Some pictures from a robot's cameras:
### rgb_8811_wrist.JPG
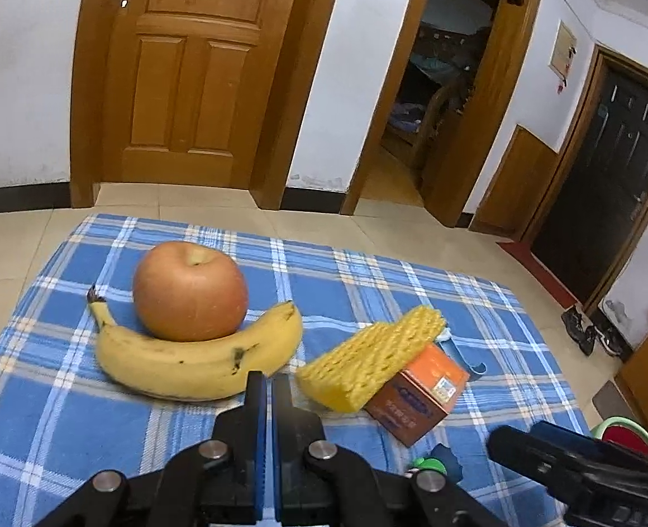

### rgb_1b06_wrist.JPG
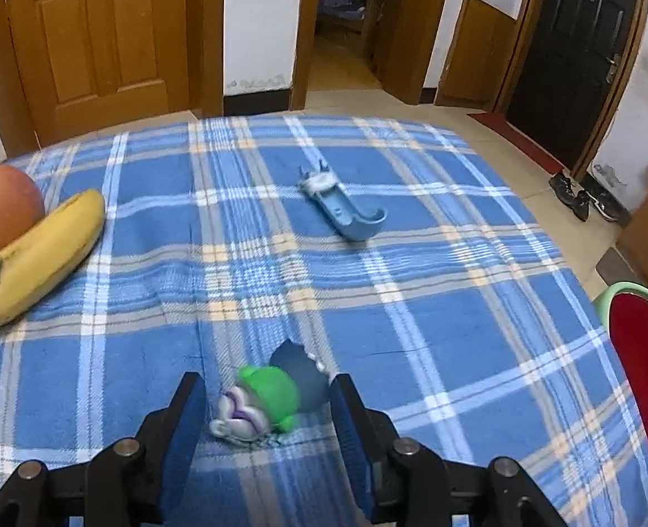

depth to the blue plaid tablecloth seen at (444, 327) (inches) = 6.7
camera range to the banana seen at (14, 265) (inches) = 4.4
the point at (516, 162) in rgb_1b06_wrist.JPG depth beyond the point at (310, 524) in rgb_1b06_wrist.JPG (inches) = 68.2
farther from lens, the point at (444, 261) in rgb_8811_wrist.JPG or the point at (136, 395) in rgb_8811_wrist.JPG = point at (444, 261) in rgb_8811_wrist.JPG
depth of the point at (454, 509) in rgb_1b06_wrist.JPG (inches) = 2.6
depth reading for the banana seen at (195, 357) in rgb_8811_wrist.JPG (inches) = 6.7
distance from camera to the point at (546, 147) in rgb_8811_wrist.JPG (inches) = 85.4
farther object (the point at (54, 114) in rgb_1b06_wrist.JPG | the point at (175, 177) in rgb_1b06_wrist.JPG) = point at (54, 114) in rgb_1b06_wrist.JPG
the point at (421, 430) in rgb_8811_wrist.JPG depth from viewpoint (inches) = 7.5
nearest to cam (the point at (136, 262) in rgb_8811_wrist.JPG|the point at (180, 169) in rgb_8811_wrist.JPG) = point at (136, 262) in rgb_8811_wrist.JPG
